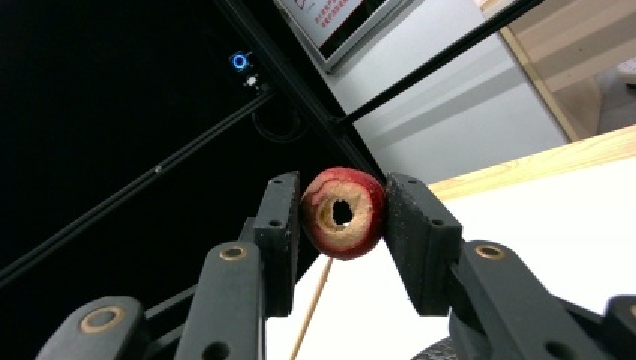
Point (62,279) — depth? Roughly 0.988m
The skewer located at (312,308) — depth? Roughly 0.452m
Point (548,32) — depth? Roughly 1.207m
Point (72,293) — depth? Roughly 0.999m
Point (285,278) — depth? Roughly 0.076m
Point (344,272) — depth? Roughly 0.482m
